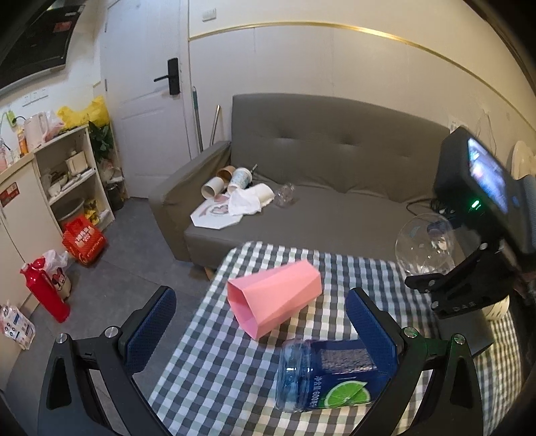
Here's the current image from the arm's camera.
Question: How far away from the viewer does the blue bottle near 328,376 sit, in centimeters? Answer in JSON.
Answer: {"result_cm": 11.6}

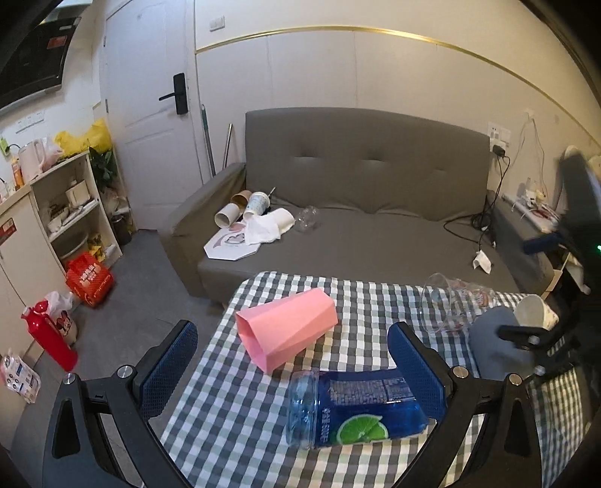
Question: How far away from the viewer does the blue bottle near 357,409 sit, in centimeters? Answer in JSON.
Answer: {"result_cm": 12.9}

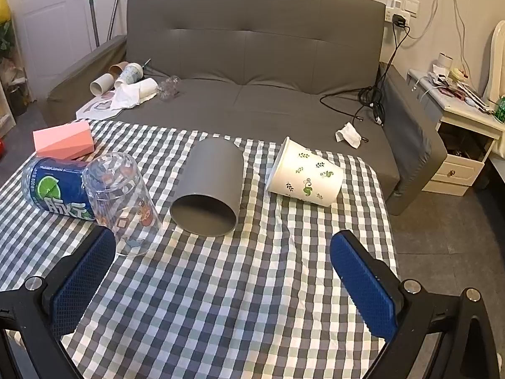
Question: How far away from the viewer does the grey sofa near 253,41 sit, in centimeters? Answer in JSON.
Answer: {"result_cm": 98.5}

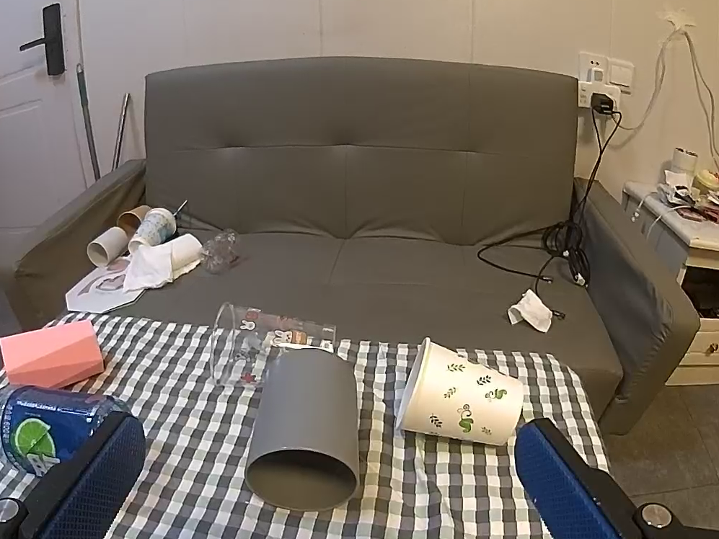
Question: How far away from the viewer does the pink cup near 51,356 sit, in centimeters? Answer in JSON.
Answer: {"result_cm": 33.8}

